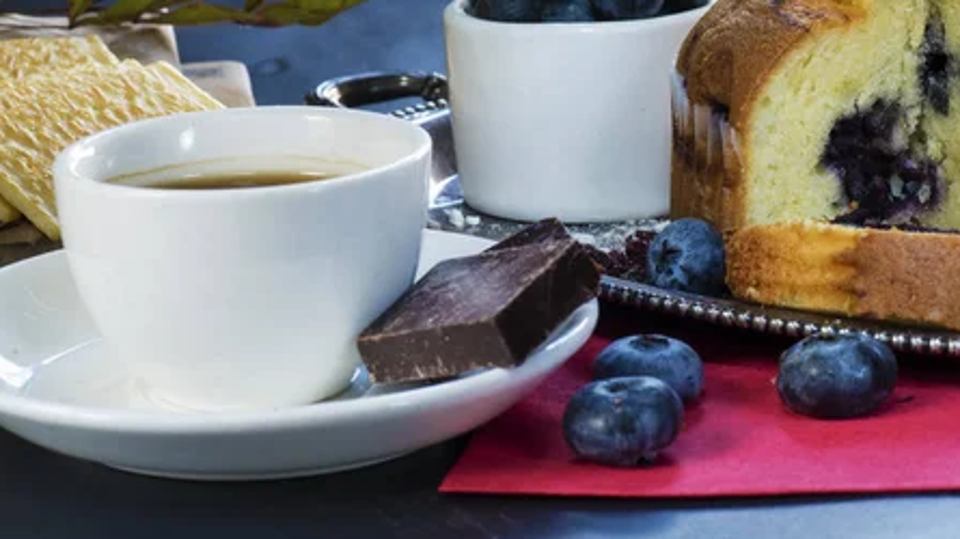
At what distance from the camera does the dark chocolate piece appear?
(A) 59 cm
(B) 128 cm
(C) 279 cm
(A) 59 cm
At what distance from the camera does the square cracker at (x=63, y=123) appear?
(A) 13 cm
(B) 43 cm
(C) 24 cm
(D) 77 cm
(D) 77 cm
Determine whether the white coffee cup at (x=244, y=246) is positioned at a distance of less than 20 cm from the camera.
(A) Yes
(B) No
(B) No
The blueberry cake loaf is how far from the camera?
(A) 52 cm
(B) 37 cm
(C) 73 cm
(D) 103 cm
(C) 73 cm
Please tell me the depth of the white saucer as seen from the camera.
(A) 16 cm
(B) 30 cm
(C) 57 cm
(C) 57 cm
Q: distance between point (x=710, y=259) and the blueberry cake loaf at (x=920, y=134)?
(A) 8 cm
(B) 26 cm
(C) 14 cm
(A) 8 cm
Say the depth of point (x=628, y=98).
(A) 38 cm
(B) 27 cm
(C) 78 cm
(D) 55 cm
(C) 78 cm
